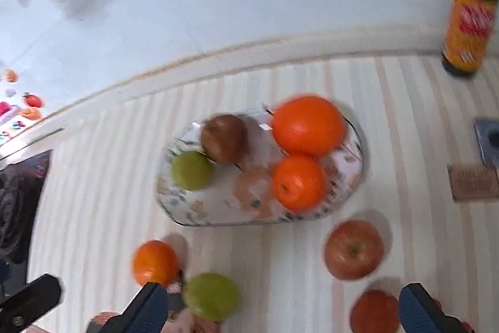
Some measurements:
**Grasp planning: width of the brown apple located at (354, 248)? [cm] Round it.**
6 centimetres

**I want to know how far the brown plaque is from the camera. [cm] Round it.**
31 centimetres

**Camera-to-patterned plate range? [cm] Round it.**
37 centimetres

